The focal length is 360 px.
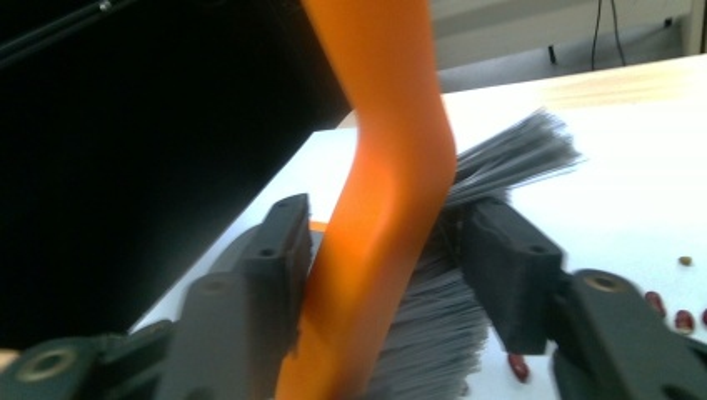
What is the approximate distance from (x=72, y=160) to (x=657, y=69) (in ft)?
2.929

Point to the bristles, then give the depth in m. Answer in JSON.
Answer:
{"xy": [509, 157], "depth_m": 0.090}

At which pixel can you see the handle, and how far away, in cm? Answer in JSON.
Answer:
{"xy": [392, 167], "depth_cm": 7.8}

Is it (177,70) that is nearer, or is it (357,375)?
(357,375)

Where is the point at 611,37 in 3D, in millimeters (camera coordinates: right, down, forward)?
(808, -506, 1124)

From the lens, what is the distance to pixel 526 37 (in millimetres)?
1303

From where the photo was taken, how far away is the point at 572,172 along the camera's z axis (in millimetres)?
275

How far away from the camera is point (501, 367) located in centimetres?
19.8

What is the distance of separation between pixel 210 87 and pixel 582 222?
840 mm

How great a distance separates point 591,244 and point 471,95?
28.8 cm

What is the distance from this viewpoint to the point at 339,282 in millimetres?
83

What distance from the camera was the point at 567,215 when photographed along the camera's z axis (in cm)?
24.9

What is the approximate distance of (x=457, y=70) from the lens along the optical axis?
1.981m

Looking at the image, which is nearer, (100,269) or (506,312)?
(506,312)

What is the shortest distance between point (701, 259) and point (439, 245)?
0.191 metres

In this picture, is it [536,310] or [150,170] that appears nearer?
[536,310]

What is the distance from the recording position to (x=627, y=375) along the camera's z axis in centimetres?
4.6

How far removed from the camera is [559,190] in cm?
26.8

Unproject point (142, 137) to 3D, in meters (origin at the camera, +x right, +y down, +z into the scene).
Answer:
(-0.444, -0.130, 0.761)
